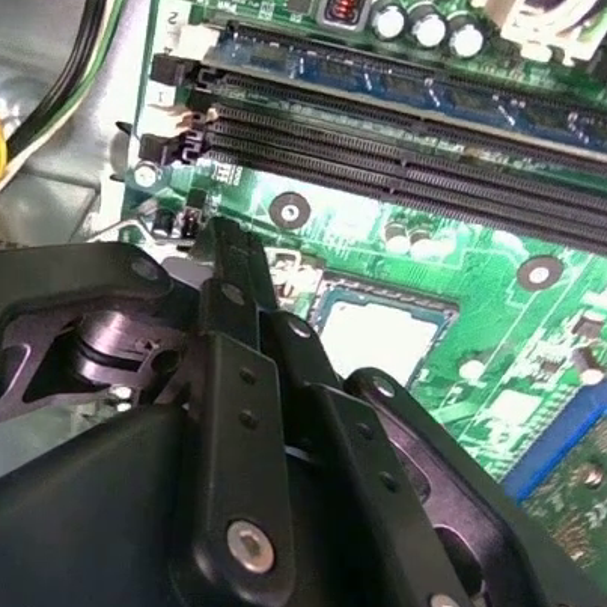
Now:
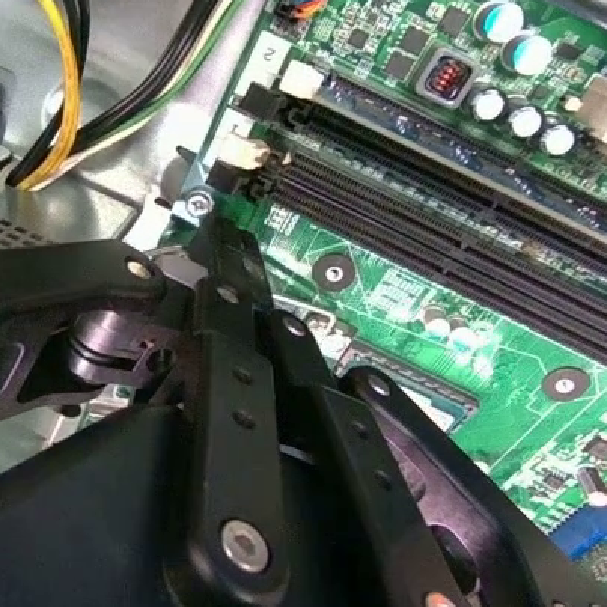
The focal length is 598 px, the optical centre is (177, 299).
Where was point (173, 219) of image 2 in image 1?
[129, 192]
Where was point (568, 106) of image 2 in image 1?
[475, 2]
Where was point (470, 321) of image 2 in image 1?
[432, 231]
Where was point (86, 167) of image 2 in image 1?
[37, 160]
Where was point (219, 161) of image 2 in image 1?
[144, 135]
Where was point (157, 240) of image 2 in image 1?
[119, 215]
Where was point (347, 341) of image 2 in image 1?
[318, 273]
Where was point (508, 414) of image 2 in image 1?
[490, 312]
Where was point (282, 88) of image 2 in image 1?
[180, 55]
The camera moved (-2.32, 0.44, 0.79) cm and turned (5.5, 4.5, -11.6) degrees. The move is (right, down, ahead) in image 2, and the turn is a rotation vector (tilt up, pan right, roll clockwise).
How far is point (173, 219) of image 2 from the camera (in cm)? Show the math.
Match in image 1: (129, 192)
Lens distortion: small
With the camera's turn undone = (129, 192) rotated by (-5.5, -4.5, 11.6) degrees = (99, 237)
Shift in x = 99 - 173 = -74 px
Pixels from centre = 99 - 177 = -78 px
Depth = (focal length × move right - pixels from centre × move ahead) / shift = (598 × (-2.32) - (-78) × 0.79) / (-74) = (-1387.36 - (-61.62)) / (-74) = -1325.74 / (-74) = 17.9 cm
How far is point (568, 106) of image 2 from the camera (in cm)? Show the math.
Match in image 1: (475, 2)
Lens distortion: small
With the camera's turn undone = (475, 2) rotated by (-5.5, -4.5, 11.6) degrees = (453, 135)
Shift in x = 453 - 568 = -115 px
Pixels from centre = 453 - 177 = 276 px
Depth = (focal length × move right - pixels from centre × move ahead) / shift = (598 × (-2.32) - 276 × 0.79) / (-115) = (-1387.36 - 218.04) / (-115) = -1605.4 / (-115) = 14.0 cm
